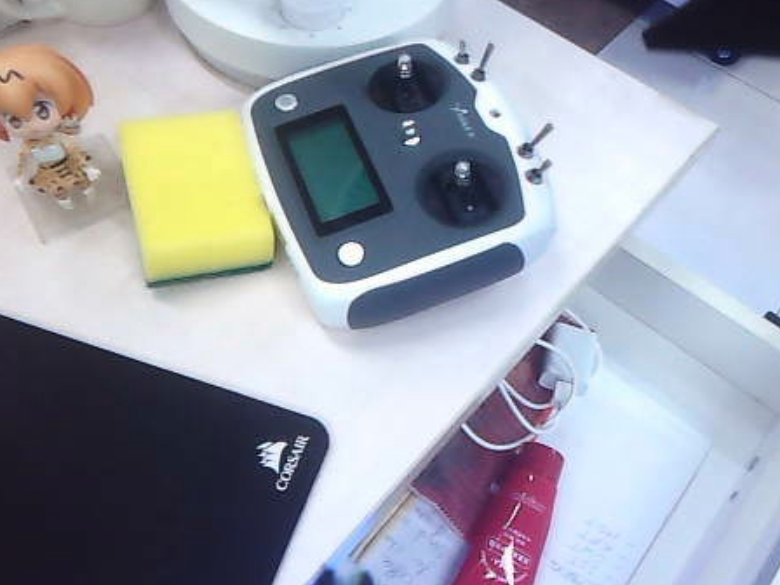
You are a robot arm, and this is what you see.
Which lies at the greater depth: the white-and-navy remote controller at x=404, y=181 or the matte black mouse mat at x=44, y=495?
The white-and-navy remote controller, I'd say.

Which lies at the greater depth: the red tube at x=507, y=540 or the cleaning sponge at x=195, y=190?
The red tube, I'd say.

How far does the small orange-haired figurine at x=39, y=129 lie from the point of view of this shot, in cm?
About 41.5 cm.

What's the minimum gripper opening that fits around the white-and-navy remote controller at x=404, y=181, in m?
It measures about 0.147 m.

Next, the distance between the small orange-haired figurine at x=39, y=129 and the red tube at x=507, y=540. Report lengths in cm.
Estimated: 37.2 cm.

